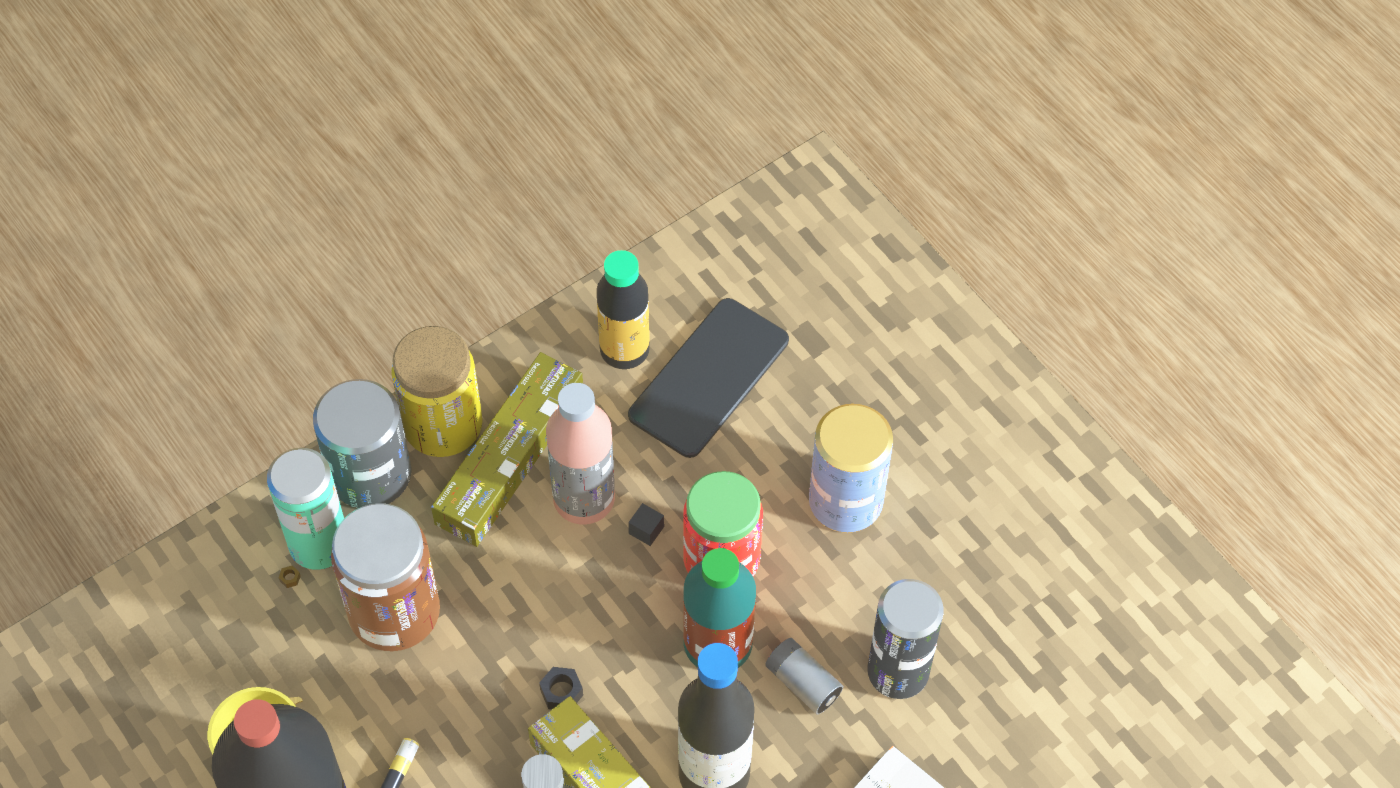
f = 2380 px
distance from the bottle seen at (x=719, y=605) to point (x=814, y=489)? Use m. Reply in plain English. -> The actual distance between the bottle seen at (x=719, y=605) and point (x=814, y=489) is close to 0.18 m.
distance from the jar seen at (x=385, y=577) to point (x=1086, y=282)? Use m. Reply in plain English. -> The actual distance between the jar seen at (x=385, y=577) and point (x=1086, y=282) is close to 1.63 m.
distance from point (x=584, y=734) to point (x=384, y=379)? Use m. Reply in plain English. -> The actual distance between point (x=584, y=734) and point (x=384, y=379) is close to 1.35 m.
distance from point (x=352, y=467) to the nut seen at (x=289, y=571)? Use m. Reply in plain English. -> The actual distance between point (x=352, y=467) and the nut seen at (x=289, y=571) is close to 0.12 m.
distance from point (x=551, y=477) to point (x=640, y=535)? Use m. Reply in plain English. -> The actual distance between point (x=551, y=477) and point (x=640, y=535) is close to 0.10 m.
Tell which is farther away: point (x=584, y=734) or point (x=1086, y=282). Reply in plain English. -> Of point (x=584, y=734) and point (x=1086, y=282), the camera is farther from point (x=1086, y=282).
